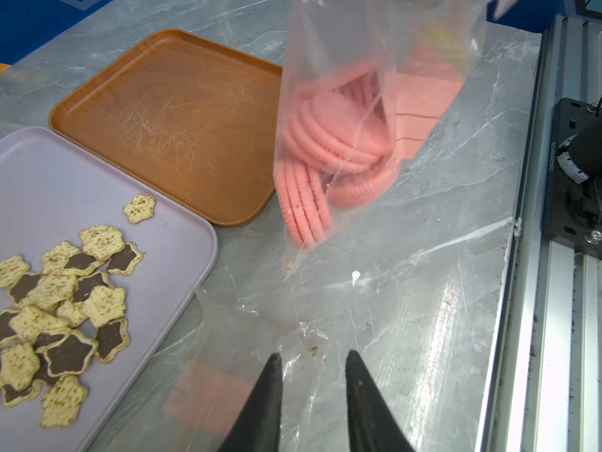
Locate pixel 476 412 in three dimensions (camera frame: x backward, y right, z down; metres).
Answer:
(-0.184, 0.133, 0.131)

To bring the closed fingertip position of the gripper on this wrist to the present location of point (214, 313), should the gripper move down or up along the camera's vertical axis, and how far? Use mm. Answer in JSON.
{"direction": "down", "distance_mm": 22}

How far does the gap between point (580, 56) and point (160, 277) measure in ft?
2.01

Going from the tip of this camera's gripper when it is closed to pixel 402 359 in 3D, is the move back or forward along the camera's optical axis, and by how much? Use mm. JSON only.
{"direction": "forward", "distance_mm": 106}

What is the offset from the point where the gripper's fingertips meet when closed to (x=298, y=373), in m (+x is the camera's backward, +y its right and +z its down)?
(-0.107, -0.008, 0.060)

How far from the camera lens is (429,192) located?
0.27m

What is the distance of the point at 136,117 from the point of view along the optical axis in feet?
1.09

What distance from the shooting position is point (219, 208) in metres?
0.27

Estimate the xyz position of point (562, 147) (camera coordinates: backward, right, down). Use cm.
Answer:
(-26.1, 29.1, -8.2)

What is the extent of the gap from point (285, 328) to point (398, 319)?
0.319ft

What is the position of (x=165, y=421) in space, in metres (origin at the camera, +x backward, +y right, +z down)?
(-0.197, -0.100, 0.136)

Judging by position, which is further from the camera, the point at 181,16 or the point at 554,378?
the point at 181,16

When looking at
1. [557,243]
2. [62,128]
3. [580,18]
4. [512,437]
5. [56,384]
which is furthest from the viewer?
[580,18]

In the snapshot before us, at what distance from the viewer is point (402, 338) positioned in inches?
8.20

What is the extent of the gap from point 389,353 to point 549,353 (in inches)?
5.16

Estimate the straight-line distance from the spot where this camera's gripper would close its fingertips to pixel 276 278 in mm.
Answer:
144

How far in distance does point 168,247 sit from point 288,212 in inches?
7.16

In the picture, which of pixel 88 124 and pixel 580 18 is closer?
pixel 88 124

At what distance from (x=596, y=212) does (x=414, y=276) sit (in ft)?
0.62

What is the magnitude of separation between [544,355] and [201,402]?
0.28 metres

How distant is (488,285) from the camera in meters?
0.22

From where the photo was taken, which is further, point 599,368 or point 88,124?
point 88,124

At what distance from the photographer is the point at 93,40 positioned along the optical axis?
42.1 cm

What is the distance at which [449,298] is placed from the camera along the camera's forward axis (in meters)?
0.22

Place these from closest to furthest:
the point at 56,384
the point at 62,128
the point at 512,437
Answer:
the point at 512,437 < the point at 56,384 < the point at 62,128

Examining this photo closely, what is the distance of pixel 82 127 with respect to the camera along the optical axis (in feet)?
1.09

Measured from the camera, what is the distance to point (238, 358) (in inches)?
8.30
